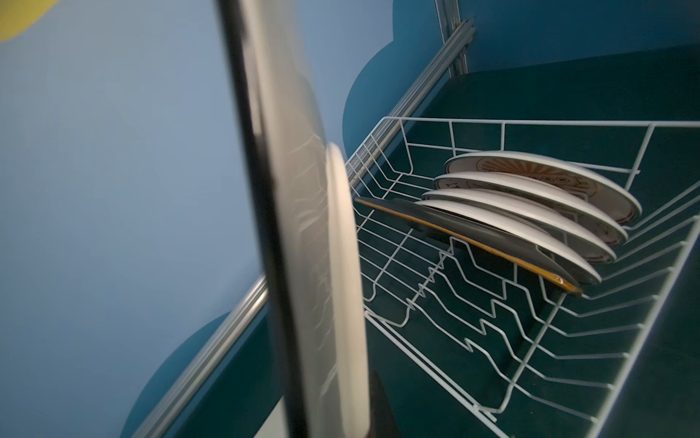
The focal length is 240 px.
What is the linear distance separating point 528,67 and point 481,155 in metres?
0.49

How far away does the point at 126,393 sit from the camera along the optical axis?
0.43 metres

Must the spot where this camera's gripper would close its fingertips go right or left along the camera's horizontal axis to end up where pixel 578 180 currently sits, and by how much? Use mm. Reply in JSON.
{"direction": "right", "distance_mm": 198}

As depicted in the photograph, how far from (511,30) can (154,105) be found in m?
0.73

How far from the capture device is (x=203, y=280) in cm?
45.7

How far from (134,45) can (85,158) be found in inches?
5.80

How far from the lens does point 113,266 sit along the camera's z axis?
14.47 inches

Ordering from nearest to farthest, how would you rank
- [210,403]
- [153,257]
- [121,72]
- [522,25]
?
[121,72] < [153,257] < [210,403] < [522,25]

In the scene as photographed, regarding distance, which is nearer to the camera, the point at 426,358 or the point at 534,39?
the point at 426,358

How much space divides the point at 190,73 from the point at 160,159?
0.403 feet

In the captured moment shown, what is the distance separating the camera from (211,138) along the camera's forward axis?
15.45 inches

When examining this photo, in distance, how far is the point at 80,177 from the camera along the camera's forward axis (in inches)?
12.42

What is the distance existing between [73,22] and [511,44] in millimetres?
780

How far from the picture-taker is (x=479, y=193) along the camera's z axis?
23.1 cm

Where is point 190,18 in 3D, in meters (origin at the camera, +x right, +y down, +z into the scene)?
(-0.209, -0.286, 0.333)

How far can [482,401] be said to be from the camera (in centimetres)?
29.2

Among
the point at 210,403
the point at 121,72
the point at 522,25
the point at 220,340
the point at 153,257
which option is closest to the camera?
the point at 121,72

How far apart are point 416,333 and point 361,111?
45.3 cm

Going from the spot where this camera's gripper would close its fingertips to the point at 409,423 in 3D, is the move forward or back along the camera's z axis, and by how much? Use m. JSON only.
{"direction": "back", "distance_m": 0.027}

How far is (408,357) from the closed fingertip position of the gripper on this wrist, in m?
0.30

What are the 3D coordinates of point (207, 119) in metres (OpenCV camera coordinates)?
(-0.214, -0.181, 0.382)

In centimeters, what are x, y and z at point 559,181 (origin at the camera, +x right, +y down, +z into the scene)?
(18.8, -5.1, 21.4)

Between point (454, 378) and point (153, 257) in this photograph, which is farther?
point (153, 257)

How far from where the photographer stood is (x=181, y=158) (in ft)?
1.24

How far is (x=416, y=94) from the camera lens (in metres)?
0.57

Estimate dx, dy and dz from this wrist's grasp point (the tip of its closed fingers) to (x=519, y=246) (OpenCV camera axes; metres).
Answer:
(0.128, -0.049, 0.083)

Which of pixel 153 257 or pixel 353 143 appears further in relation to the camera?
pixel 353 143
